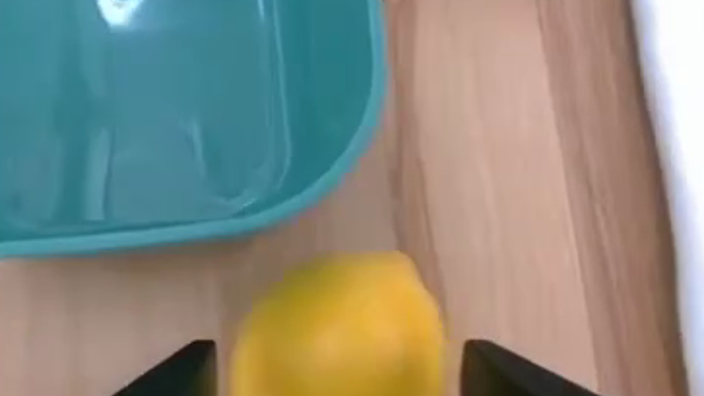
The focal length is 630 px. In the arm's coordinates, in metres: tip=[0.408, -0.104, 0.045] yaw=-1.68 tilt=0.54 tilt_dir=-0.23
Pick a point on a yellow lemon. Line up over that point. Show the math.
Yellow lemon: pixel (336, 356)
Going straight down, the gripper lands at: (343, 374)
Error right in the image ≈ -0.001 m
Error up in the image ≈ 0.004 m
Image right, in the arm's axes = (cos(yaw), sin(yaw)) = (cos(-1.68), sin(-1.68)) = (-0.109, -0.994)
Image up, in the arm's axes = (-sin(yaw), cos(yaw)) = (0.994, -0.109)
Move = error right · image right + error up · image up = -0.001 · (-0.109, -0.994) + 0.004 · (0.994, -0.109) = (0.004, 0.001) m
New position = tip + move = (0.408, -0.104) + (0.004, 0.001) = (0.412, -0.103) m
Length of the move = √(0.004² + 0.001²) = 0.004 m
Lined up already (within 0.02 m)? 0.004 < 0.02, so yes
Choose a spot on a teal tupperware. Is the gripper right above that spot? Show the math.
Teal tupperware: pixel (113, 74)
Going straight down, the gripper lands at: (343, 374)
Error right in the image ≈ -0.052 m
Error up in the image ≈ 0.076 m
Image right, in the arm's axes = (cos(yaw), sin(yaw)) = (cos(-1.68), sin(-1.68)) = (-0.109, -0.994)
Image up, in the arm's axes = (-sin(yaw), cos(yaw)) = (0.994, -0.109)
Move = error right · image right + error up · image up = -0.052 · (-0.109, -0.994) + 0.076 · (0.994, -0.109) = (0.081, 0.043) m
New position = tip + move = (0.408, -0.104) + (0.081, 0.043) = (0.489, -0.061) m
Length of the move = √(0.081² + 0.043²) = 0.092 m
Lined up (within 0.02 m)? 0.092 ≥ 0.02, so no
